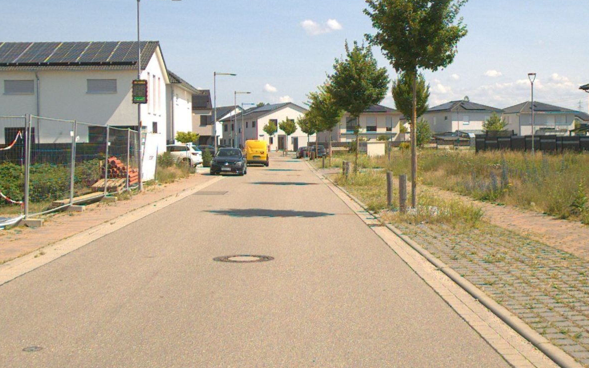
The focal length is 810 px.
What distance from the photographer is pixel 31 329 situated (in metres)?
7.00

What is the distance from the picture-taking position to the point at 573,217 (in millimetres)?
15242

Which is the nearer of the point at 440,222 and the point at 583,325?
the point at 583,325

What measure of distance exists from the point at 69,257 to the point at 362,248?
427 cm

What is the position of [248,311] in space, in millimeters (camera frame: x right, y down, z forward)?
(-433, 1136, 7620)

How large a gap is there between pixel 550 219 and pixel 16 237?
965 centimetres

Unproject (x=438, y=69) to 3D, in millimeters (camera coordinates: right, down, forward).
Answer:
(3315, -2507, 18356)

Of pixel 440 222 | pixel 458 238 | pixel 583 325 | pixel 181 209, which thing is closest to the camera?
pixel 583 325

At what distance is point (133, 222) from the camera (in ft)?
54.0

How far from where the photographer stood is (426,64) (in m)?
18.1

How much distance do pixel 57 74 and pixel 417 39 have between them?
103 feet

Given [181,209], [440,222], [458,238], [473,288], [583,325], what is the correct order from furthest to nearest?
1. [181,209]
2. [440,222]
3. [458,238]
4. [473,288]
5. [583,325]

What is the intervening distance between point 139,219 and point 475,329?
11.4m

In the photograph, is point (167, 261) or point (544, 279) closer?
point (544, 279)

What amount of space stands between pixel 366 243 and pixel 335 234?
4.36 ft

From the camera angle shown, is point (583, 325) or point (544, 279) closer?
point (583, 325)

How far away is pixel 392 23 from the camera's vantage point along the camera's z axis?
17996 mm

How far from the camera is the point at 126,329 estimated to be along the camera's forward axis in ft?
22.8

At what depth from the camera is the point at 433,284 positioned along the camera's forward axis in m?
9.11

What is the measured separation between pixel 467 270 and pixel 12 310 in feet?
17.3

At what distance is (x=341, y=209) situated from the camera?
20186 mm

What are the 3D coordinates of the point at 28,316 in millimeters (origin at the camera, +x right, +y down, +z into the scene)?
(-2401, 1141, 7456)

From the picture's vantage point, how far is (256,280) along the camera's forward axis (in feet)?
30.7
